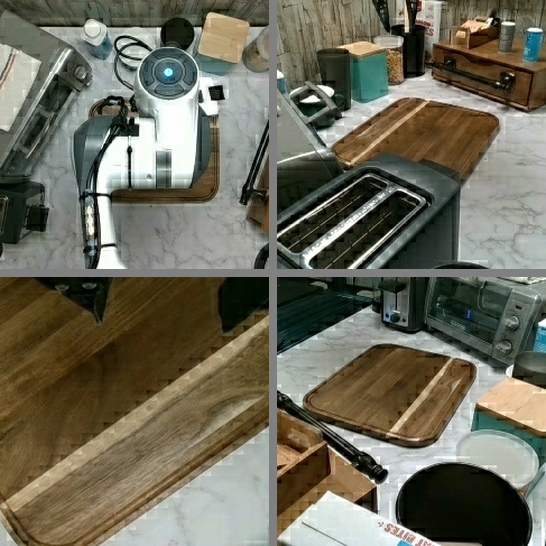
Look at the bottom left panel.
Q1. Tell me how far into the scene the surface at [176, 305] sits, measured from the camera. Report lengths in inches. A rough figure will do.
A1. about 18 inches

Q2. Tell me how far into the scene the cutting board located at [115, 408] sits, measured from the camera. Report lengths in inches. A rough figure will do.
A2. about 17 inches

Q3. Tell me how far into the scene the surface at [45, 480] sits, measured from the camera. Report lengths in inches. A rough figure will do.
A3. about 17 inches

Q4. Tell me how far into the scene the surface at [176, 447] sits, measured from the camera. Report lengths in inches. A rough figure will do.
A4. about 17 inches

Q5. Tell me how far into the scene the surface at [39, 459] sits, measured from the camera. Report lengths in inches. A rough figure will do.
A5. about 17 inches

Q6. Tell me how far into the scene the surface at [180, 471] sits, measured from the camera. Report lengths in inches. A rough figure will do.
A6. about 17 inches

